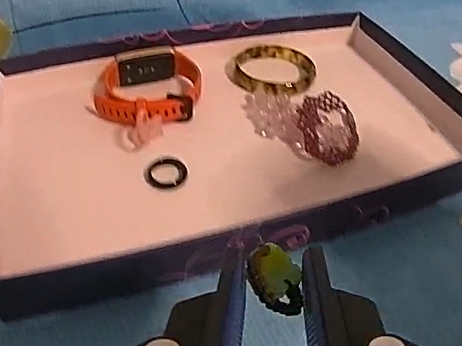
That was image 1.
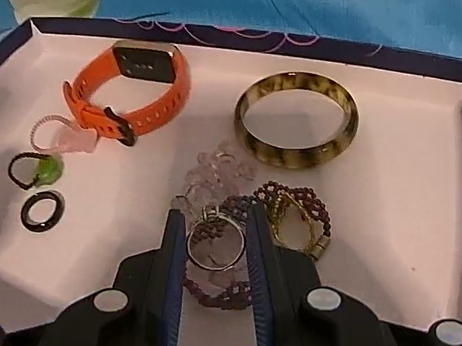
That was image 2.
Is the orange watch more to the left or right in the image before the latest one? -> left
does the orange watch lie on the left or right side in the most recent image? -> left
